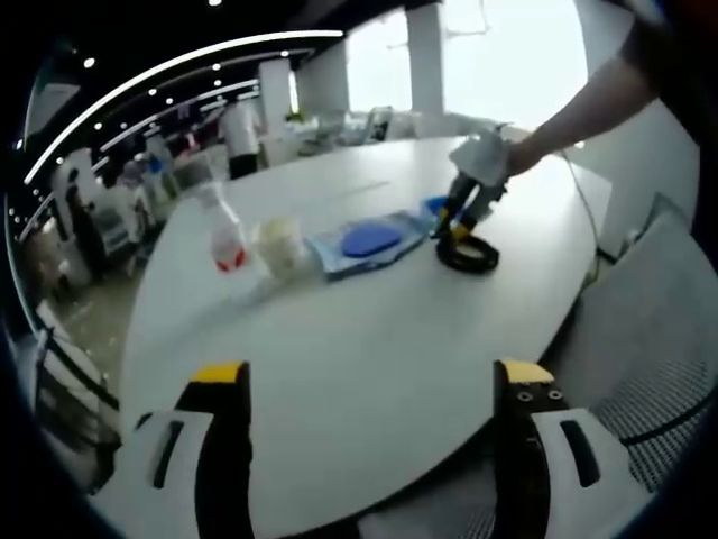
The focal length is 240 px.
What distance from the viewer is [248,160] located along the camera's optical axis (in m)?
2.24

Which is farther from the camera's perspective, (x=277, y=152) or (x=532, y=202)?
(x=277, y=152)

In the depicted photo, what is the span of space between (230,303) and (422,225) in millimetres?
355

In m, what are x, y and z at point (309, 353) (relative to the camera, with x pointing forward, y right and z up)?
(0.254, -0.069, -0.100)

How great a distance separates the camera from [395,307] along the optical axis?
30.3cm

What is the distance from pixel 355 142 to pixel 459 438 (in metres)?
2.83

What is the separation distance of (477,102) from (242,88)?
4916 mm

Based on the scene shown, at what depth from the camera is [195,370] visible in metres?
0.22

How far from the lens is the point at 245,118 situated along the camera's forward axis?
1.94 m

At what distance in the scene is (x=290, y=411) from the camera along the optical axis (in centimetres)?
19.7

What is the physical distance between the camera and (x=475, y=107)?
203.8 centimetres

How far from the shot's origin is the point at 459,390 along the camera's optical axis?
8.10 inches

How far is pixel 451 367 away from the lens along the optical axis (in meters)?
0.23

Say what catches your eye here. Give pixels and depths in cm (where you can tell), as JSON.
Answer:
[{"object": "round white table", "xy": [371, 337], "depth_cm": 26.9}, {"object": "grey mesh chair", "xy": [661, 348]}]

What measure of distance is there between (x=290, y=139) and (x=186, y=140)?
143.2 centimetres

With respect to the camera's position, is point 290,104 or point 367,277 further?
point 290,104

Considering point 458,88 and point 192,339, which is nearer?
point 192,339

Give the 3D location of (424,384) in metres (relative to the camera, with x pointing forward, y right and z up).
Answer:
(0.216, 0.056, -0.120)
